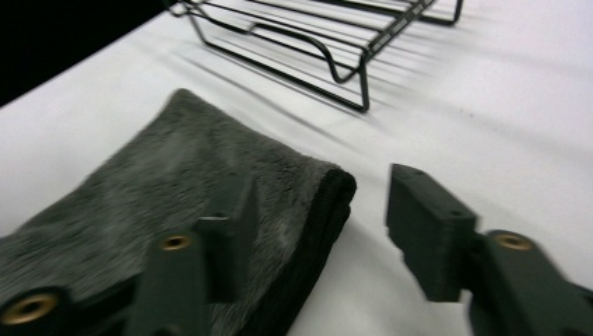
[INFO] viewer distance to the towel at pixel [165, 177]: 18 cm
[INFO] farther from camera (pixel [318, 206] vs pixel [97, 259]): pixel [97, 259]
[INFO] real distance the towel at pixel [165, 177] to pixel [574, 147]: 21 cm
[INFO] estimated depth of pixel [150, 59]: 31 cm
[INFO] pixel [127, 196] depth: 18 cm
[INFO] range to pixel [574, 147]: 14 cm
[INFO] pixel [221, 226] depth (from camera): 7 cm
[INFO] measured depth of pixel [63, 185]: 22 cm
